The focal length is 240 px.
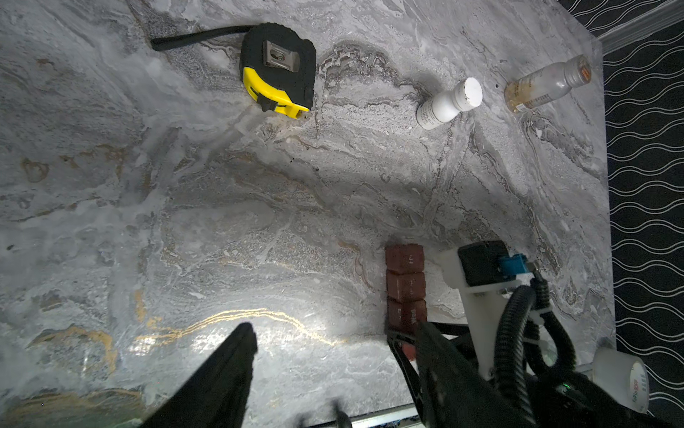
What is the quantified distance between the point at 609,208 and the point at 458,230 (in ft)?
1.869

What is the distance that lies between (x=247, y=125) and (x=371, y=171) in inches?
5.71

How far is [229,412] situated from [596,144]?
32.48 inches

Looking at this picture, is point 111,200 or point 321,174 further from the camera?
point 321,174

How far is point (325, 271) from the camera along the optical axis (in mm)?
254

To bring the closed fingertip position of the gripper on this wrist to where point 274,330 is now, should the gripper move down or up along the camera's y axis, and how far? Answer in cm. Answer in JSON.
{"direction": "down", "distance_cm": 6.4}

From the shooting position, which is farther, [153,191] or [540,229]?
[540,229]

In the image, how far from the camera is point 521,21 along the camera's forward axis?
1.508 ft

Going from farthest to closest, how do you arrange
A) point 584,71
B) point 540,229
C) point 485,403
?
point 540,229
point 584,71
point 485,403

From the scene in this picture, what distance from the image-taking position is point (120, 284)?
0.183 metres

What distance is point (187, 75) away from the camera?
0.213m

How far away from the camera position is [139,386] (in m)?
0.184

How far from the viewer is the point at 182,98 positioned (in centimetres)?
21.0

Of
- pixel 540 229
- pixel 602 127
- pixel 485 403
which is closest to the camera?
pixel 485 403

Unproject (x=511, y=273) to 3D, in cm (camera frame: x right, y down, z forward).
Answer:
(13.1, 5.1, 17.9)

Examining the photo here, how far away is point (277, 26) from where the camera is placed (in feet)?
0.719

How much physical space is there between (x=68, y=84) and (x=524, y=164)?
0.593 meters

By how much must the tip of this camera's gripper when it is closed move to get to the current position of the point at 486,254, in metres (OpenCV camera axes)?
(0.122, -0.011, 0.099)

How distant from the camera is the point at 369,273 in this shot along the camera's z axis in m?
0.276

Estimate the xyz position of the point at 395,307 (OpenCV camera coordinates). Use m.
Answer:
(0.066, 0.110, 0.266)

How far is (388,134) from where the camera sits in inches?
11.92

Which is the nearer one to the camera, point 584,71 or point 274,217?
point 274,217

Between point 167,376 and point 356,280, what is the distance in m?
0.181

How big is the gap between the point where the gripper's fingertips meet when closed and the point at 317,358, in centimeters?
18.0

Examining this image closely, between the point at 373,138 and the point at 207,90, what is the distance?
18.1 centimetres

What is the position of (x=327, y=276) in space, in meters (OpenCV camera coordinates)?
(-0.010, 0.074, 0.254)

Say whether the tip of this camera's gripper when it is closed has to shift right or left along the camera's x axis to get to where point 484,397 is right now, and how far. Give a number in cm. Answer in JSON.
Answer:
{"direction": "right", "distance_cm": 3.9}
